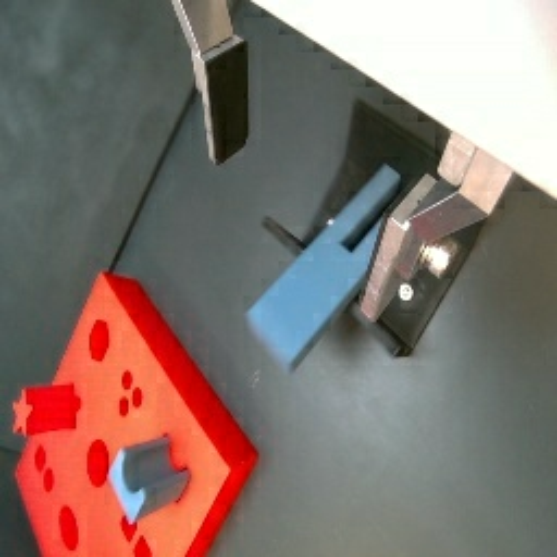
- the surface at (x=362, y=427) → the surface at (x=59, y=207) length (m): 0.391
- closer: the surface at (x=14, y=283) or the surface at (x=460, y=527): surface at (x=460, y=527)
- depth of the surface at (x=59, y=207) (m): 0.411
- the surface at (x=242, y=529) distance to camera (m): 0.324
